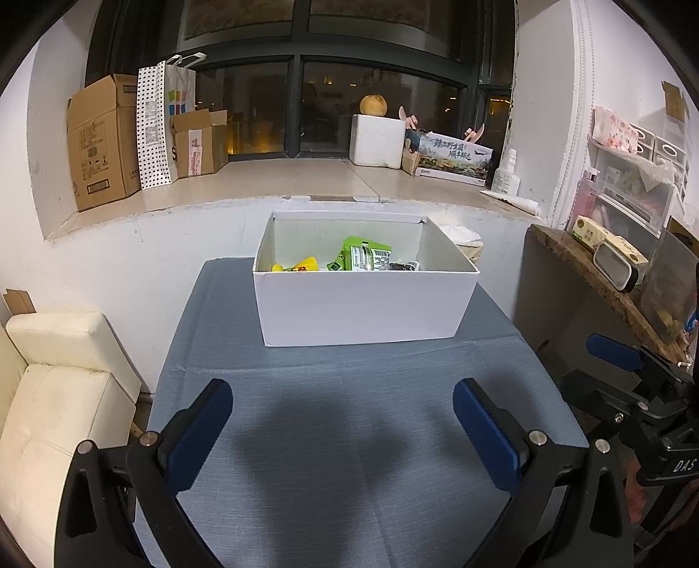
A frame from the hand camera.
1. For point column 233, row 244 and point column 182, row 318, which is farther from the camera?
Point column 233, row 244
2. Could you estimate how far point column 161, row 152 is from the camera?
549 millimetres
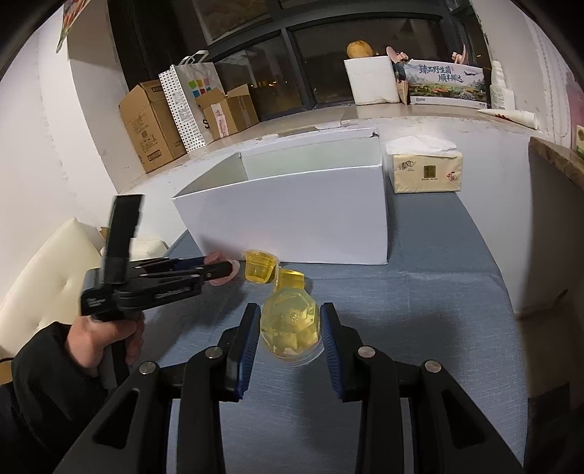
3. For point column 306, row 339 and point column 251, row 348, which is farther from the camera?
Point column 306, row 339
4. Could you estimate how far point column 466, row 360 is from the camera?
129 millimetres
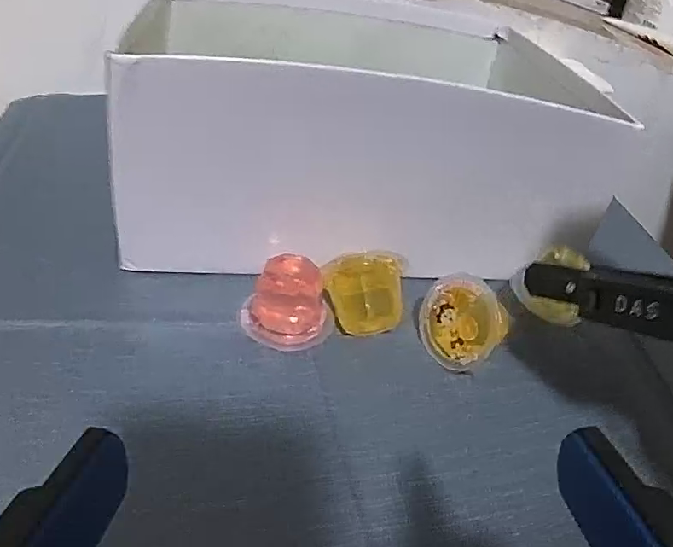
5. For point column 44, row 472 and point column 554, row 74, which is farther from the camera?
Point column 554, row 74
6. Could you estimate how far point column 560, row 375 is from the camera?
265 millimetres
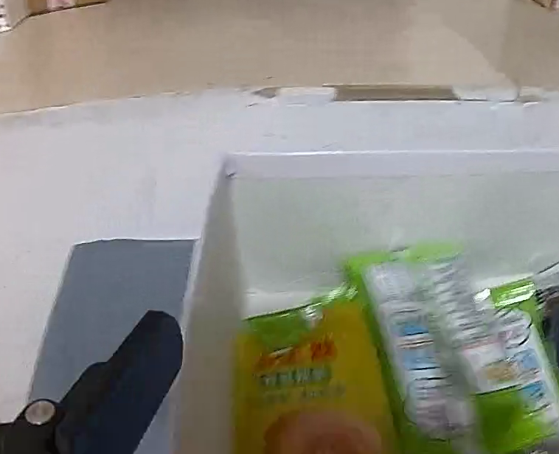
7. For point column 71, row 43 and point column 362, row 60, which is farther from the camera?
Point column 71, row 43
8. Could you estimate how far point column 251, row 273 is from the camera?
313 millimetres
